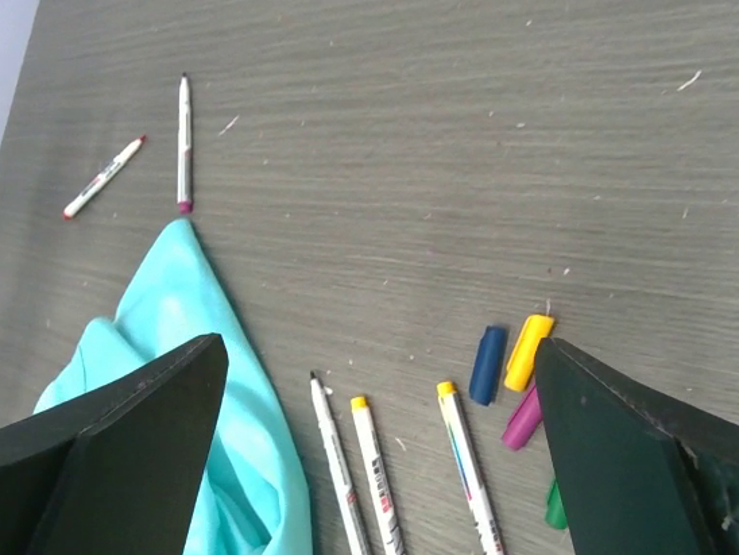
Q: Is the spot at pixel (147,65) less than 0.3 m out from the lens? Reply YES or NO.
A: NO
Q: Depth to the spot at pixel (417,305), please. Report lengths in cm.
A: 35.1 cm
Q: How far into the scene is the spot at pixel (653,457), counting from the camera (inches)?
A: 3.2 in
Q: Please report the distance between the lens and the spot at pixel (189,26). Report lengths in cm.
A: 54.1 cm
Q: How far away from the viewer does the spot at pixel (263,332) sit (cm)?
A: 42.0 cm
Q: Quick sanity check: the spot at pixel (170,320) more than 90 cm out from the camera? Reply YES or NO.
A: NO
